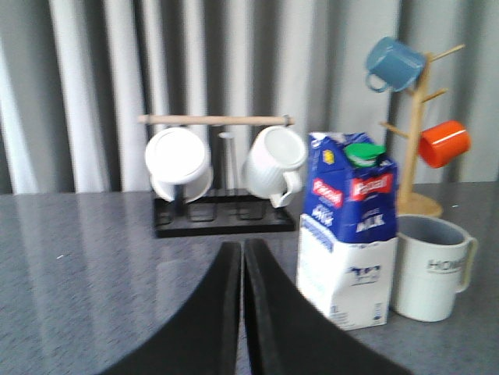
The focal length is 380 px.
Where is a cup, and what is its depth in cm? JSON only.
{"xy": [435, 250], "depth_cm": 38.2}
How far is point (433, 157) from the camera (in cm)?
69.7
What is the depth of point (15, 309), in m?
0.410
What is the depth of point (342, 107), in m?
0.807
